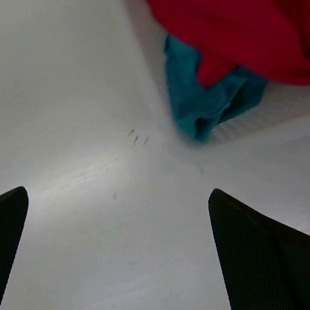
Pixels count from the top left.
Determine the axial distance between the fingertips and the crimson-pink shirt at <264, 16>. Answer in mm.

195mm

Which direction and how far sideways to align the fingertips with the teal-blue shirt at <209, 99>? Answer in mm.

right by 89mm

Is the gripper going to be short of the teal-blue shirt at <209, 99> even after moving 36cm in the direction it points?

no

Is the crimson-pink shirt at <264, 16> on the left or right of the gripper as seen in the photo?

right

